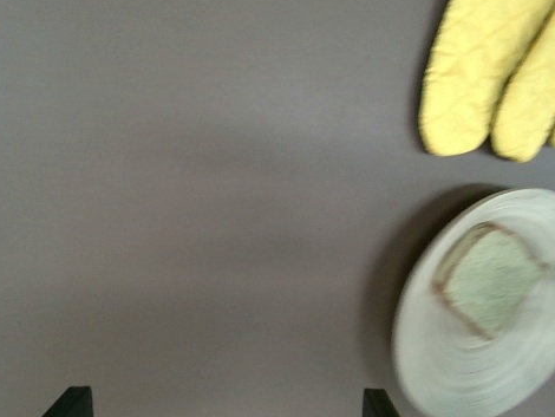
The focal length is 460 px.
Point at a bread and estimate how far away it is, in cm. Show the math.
Position in the image: (487, 273)
Edges: (456, 314), (519, 237)
Apparent size = √((519 - 456)² + (314 - 237)²) = 99 px
Physical size ≈ 11.6 cm
Distance = focal length · physical size / apparent size = 460 · 11.6 / 99 = 53.9 cm
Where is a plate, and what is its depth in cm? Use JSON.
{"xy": [461, 378], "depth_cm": 57.9}
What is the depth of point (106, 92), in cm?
37.2
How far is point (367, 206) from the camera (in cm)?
48.9
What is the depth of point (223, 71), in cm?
40.0
